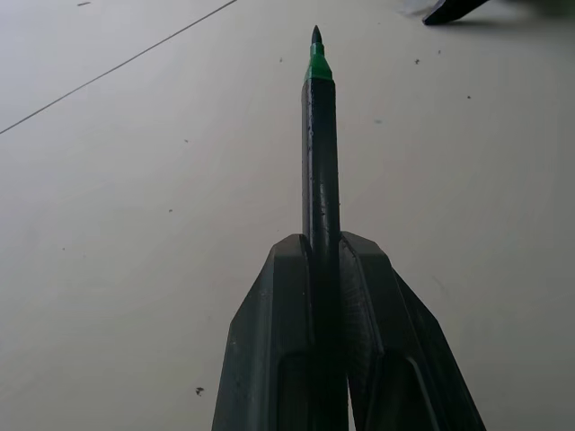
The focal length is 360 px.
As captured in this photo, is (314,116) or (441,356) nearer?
(441,356)

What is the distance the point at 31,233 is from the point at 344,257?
0.151 meters

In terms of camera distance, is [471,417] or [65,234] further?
[65,234]

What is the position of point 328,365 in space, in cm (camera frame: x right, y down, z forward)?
(0.9, 3.2, 7.6)

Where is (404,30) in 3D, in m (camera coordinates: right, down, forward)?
(0.085, -0.135, 0.253)

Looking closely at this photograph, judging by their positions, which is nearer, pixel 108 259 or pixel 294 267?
pixel 294 267

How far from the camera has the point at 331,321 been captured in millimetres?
80

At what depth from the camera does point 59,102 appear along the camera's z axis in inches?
8.69

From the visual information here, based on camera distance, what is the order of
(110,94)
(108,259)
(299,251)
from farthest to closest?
(110,94), (108,259), (299,251)

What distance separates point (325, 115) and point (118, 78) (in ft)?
0.634

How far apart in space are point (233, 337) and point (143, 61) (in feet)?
0.791

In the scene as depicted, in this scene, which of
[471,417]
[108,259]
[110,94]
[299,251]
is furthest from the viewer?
[110,94]

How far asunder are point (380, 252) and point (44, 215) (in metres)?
0.162

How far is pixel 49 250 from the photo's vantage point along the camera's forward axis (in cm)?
15.3

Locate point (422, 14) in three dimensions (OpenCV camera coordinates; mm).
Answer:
(102, -154, 265)

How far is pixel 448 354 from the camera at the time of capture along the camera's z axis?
6.2 centimetres

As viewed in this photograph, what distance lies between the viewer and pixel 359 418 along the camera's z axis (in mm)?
65

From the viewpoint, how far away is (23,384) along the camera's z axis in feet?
0.393

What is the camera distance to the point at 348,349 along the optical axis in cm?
7.5

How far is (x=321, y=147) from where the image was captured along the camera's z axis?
0.098 metres

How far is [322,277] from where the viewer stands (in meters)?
0.084

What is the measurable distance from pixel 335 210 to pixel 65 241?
12.9 cm
